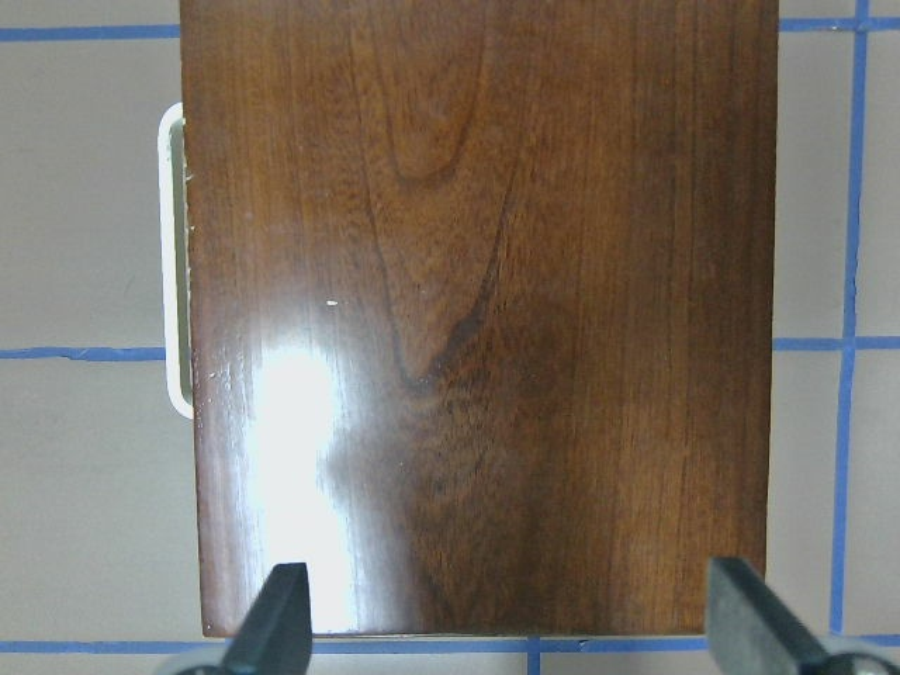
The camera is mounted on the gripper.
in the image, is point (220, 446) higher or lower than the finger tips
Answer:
Higher.
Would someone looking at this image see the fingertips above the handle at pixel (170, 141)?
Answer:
Nope.
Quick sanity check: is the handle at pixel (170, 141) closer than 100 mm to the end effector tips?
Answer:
Nope.
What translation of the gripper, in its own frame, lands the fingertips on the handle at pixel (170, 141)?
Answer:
166 mm to the left, 142 mm up, 207 mm forward.
